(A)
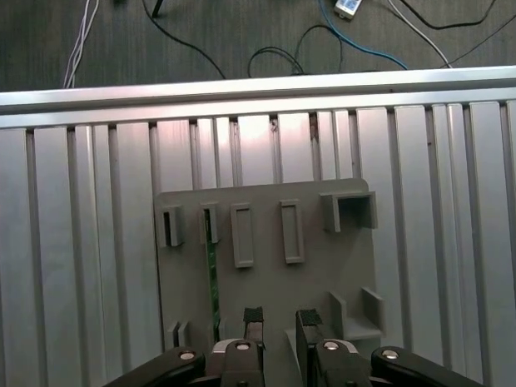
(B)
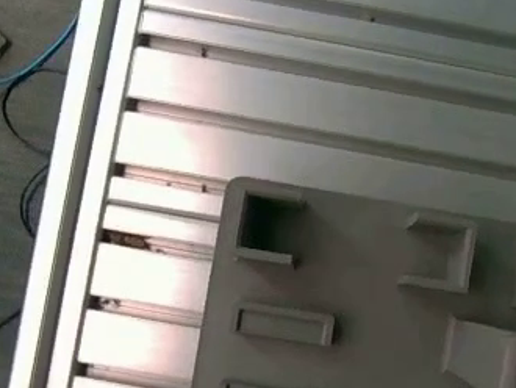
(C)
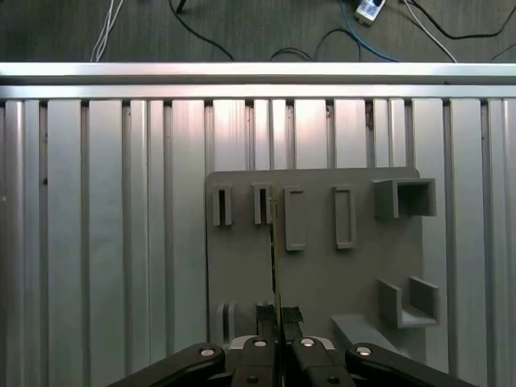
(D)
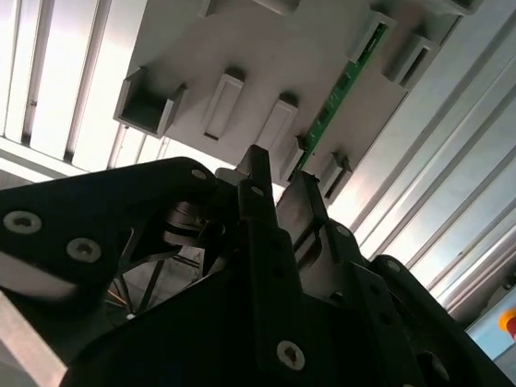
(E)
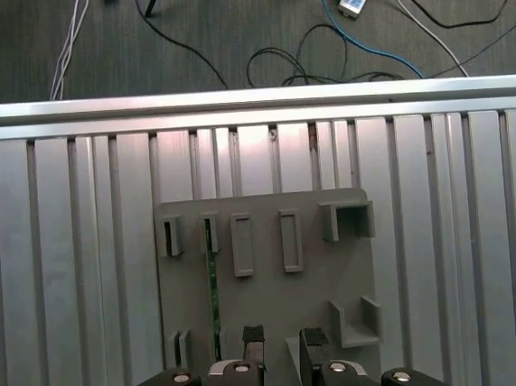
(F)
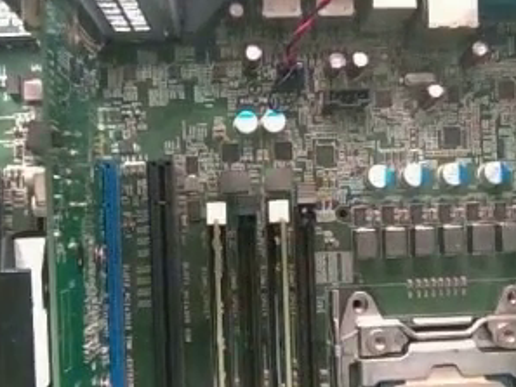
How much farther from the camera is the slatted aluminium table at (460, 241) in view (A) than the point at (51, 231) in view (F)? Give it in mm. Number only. 158
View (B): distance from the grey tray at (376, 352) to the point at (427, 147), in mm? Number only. 125
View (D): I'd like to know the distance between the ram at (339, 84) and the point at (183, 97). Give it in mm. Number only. 126
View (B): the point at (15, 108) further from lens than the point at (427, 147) Yes
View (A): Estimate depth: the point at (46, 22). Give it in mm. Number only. 1159
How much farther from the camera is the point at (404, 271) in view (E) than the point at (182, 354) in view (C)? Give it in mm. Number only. 255
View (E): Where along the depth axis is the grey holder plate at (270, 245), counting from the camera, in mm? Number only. 345
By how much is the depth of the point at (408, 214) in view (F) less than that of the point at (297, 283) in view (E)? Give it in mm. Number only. 100
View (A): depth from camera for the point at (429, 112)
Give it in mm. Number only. 338
